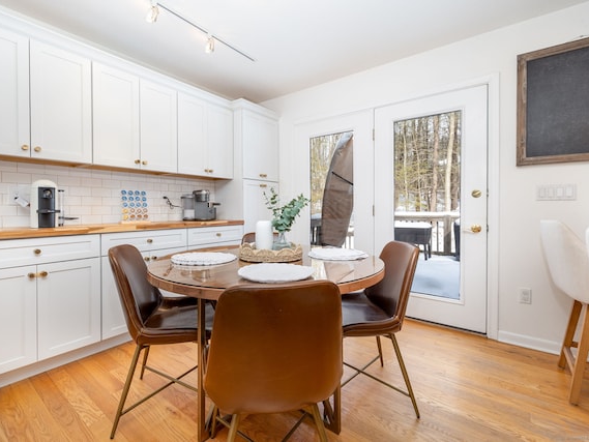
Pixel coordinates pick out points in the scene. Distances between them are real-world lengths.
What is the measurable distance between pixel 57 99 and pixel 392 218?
2912mm

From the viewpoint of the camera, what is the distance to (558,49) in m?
2.21

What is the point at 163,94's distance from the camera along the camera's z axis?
2773mm

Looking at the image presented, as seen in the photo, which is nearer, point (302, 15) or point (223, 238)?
point (302, 15)

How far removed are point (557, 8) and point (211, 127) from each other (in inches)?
117

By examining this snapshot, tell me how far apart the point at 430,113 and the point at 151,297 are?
8.85 feet

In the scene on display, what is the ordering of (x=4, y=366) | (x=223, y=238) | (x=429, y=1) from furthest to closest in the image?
(x=223, y=238), (x=429, y=1), (x=4, y=366)

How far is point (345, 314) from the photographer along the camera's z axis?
1630mm

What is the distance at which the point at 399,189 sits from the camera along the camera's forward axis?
9.76 ft

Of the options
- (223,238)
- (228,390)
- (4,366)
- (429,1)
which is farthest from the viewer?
(223,238)

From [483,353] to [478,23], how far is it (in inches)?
98.4

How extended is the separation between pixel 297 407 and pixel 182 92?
2922 mm

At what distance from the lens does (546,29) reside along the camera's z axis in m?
2.30

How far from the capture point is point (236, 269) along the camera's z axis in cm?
139

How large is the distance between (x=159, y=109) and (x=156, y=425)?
247 cm

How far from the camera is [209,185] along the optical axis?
3.61 meters

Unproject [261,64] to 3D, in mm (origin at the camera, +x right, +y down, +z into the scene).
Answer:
(-328, -1532, 2968)

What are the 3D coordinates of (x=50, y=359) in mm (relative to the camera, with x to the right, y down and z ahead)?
(-1648, 935, 1989)

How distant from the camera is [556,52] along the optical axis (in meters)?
2.22

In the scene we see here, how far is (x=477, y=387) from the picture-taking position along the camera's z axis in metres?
1.84

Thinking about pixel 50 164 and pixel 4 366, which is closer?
pixel 4 366

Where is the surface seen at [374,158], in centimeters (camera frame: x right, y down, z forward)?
(80, -63, 310)

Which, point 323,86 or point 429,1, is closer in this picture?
point 429,1
